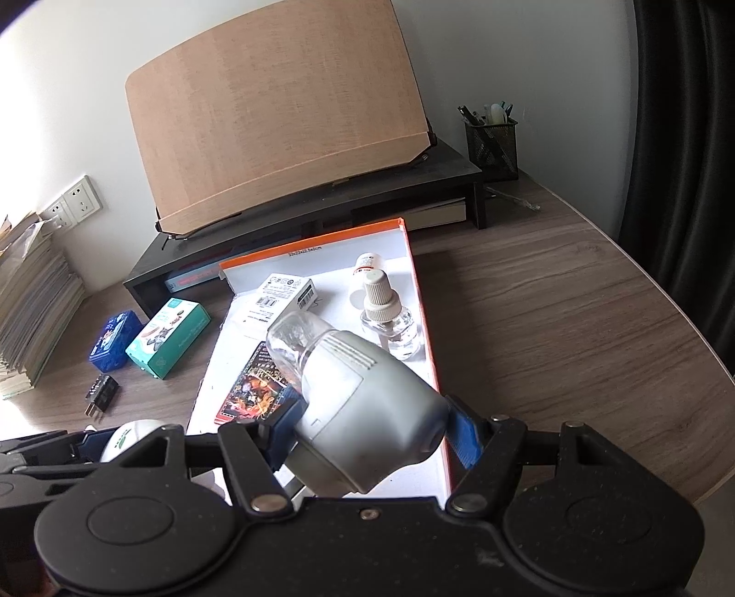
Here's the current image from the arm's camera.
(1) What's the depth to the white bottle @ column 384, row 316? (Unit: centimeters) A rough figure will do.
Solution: ~25 cm
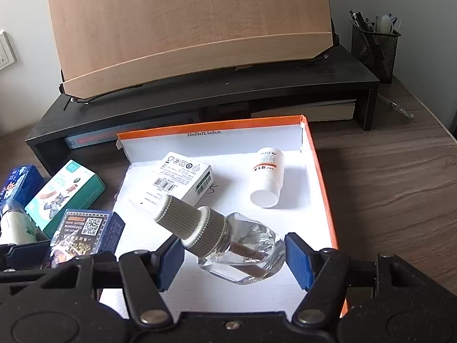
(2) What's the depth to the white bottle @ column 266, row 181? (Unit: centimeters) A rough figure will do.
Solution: ~25 cm
